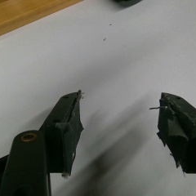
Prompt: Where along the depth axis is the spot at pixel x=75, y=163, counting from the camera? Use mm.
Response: That's 110 millimeters.

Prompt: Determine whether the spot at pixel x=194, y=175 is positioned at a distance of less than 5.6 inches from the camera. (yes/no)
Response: Yes

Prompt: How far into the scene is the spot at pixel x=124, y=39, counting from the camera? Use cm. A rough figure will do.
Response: Looks like 15 centimeters.

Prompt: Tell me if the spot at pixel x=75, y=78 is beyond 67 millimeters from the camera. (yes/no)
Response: Yes

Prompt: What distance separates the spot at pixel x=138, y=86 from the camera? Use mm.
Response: 136 millimeters or so.

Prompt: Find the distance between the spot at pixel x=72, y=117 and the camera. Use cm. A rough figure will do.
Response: It's about 8 centimeters away.

